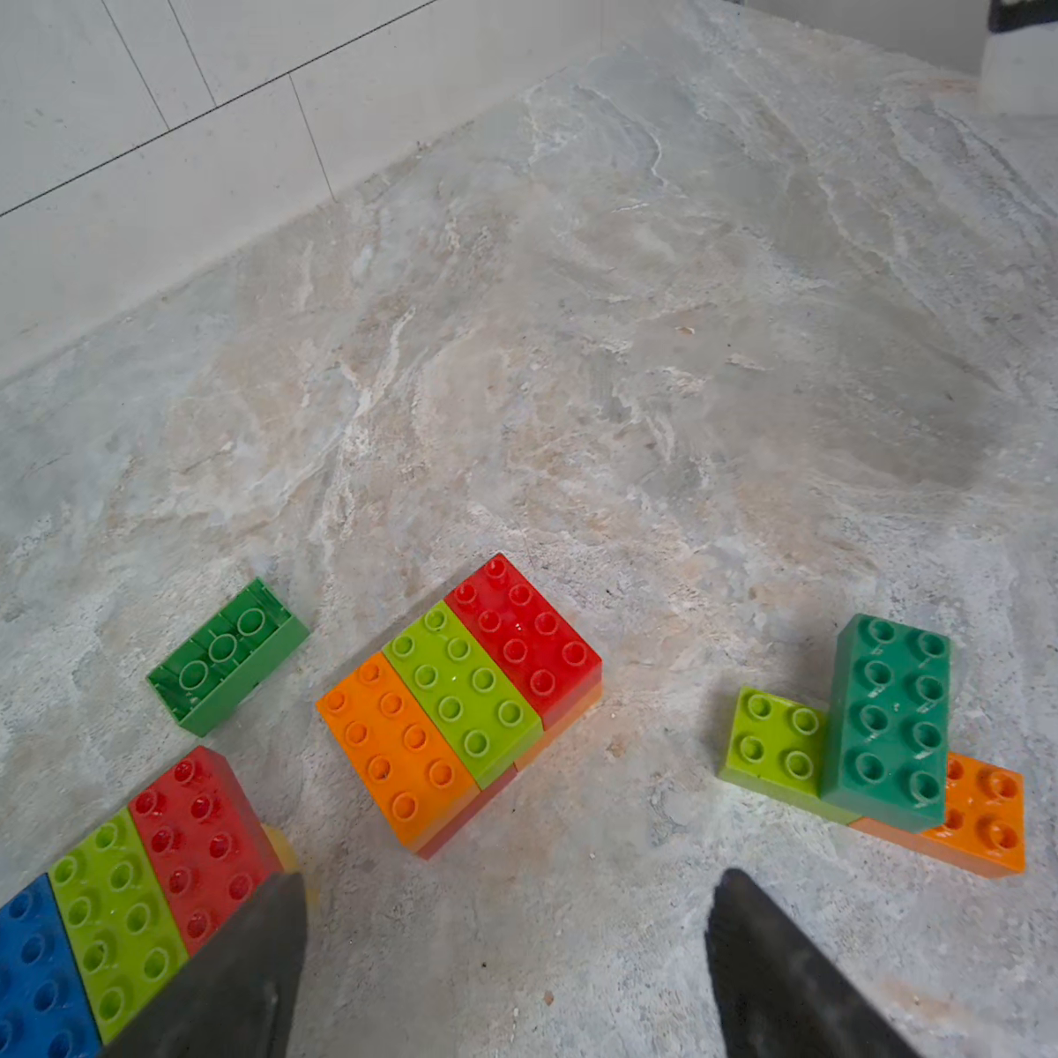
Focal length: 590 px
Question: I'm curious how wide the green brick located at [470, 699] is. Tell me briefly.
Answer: Maybe 3.0 centimetres.

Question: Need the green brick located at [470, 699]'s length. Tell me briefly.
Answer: Looks like 6.4 centimetres.

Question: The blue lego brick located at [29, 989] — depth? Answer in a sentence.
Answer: The depth is 19.2 centimetres.

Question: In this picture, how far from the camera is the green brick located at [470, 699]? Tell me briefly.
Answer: Roughly 22.0 centimetres.

